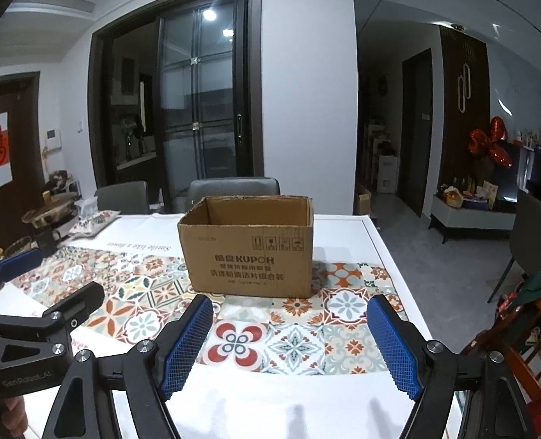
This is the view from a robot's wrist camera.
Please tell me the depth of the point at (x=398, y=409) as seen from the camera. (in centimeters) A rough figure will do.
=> 20 cm
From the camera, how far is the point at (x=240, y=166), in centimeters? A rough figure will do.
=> 164 cm
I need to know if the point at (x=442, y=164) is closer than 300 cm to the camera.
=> yes
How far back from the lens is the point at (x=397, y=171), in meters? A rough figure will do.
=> 3.25 m
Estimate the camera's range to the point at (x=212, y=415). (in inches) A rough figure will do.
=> 9 in
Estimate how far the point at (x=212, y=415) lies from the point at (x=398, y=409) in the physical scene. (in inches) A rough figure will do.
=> 9 in
